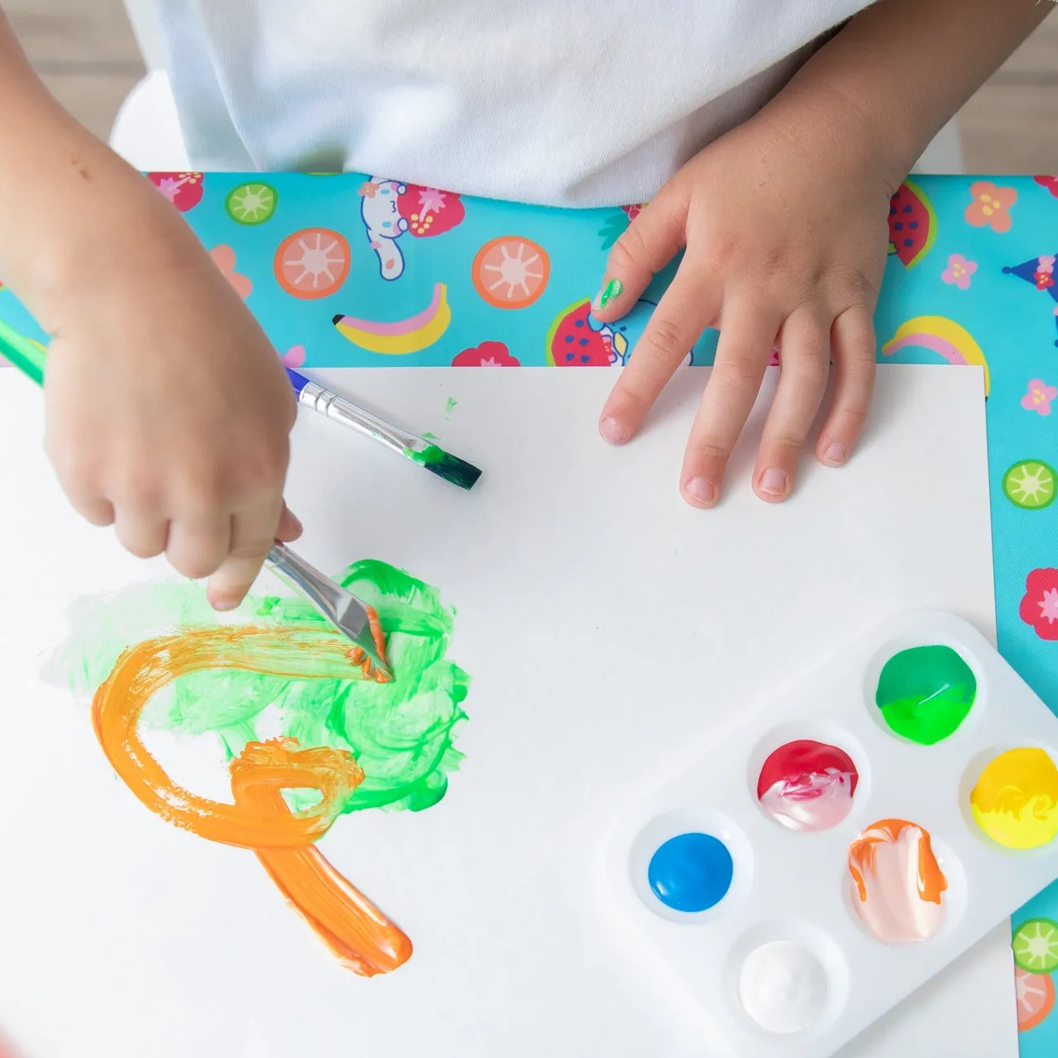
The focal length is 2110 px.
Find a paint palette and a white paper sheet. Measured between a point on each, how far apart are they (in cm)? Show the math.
Paint palette: pixel (857, 835), depth ~ 53.4 cm
White paper sheet: pixel (472, 870), depth ~ 53.5 cm
Difference across the image ~ 9.8 cm
Depth difference = 53.5 - 53.4 = 0.1 cm
Distance = sqrt(difference across the image**2 + depth difference**2) = sqrt(9.8**2 + 0.1**2) = 9.8 cm
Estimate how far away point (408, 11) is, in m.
0.571
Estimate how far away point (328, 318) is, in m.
0.577
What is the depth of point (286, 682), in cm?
55.5
